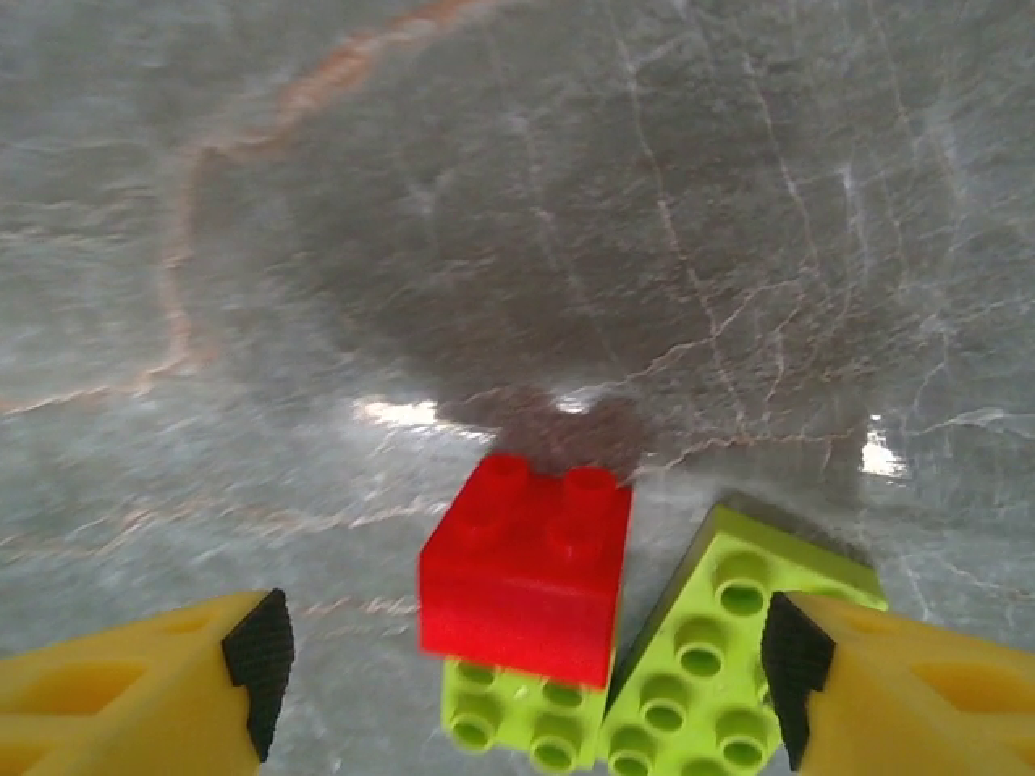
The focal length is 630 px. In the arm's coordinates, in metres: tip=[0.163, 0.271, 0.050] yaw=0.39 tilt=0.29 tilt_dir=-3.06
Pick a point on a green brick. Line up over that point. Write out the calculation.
Green brick: at (494, 707)
Going straight down, the gripper lands at: (535, 597)
Error right in the picture ≈ -0.010 m
Error up in the picture ≈ -0.036 m
Picture right, in the arm's axes = (cos(yaw), sin(yaw)) = (cos(0.39), sin(0.39)) = (0.925, 0.380)
Picture up, in the arm's axes = (-sin(yaw), cos(yaw)) = (-0.380, 0.925)
Move = error right × picture right + error up × picture up = -0.010 × (0.925, 0.380) + (-0.036) × (-0.380, 0.925) = (0.004, -0.037) m
Goal = tip + move = (0.163, 0.271) + (0.004, -0.037) = (0.167, 0.234) m
Distance to move = √(0.004² + (-0.037)²) = 0.037 m
Lined up before moving (within 0.02 m)? 0.037 ≥ 0.02, so no
